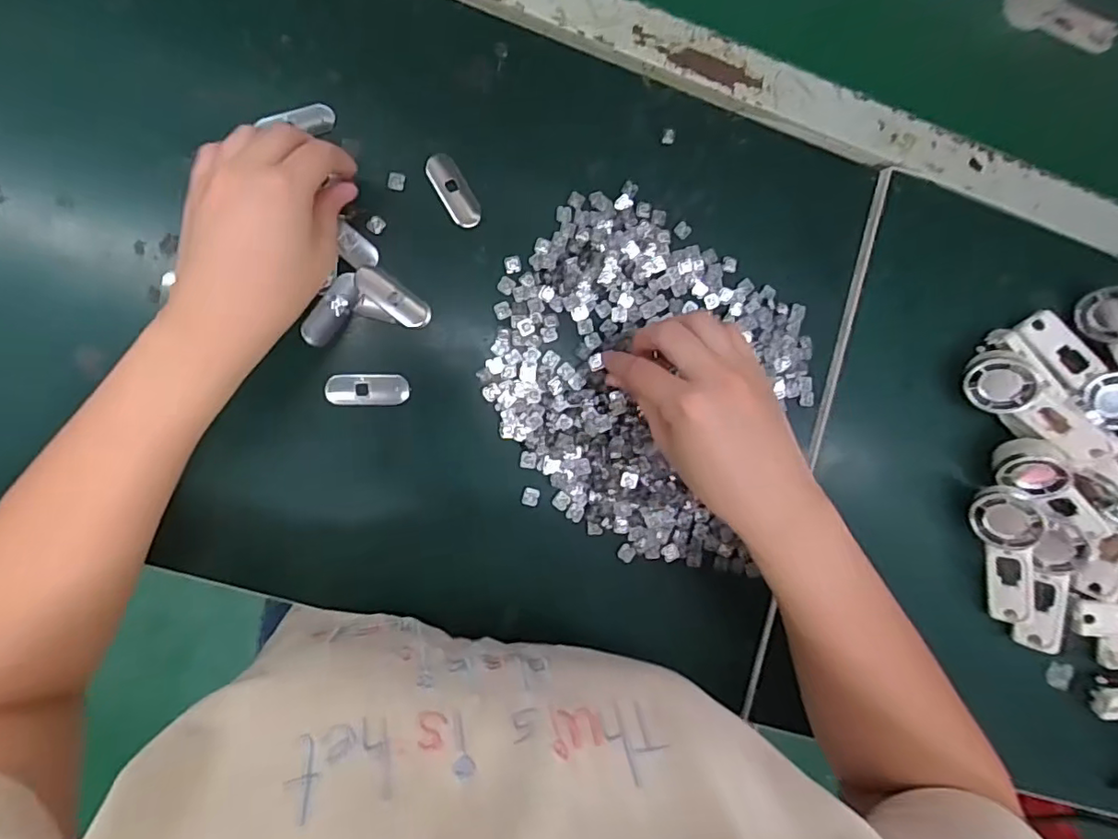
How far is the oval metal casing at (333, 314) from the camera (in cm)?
35.0
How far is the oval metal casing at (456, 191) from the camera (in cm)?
36.5
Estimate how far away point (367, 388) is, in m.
0.350
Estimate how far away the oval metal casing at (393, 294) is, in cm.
35.7
